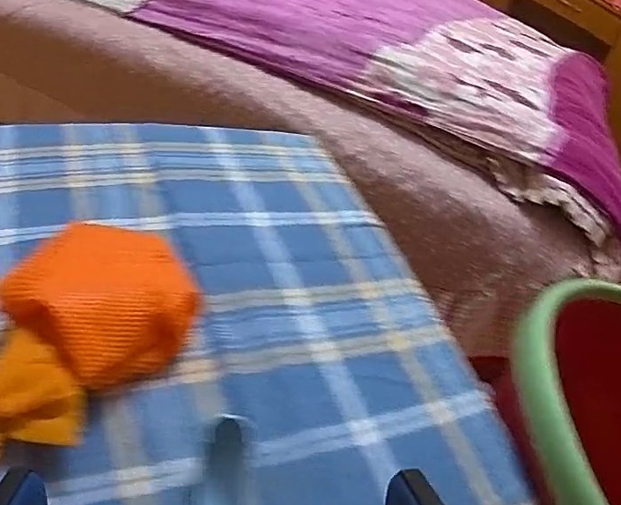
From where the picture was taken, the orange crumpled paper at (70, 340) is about 19 cm away.
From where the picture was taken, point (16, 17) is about 88 cm away.
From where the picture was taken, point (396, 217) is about 72 cm away.
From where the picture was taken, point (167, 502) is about 18 cm away.
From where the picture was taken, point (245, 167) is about 38 cm away.
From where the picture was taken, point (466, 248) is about 69 cm away.
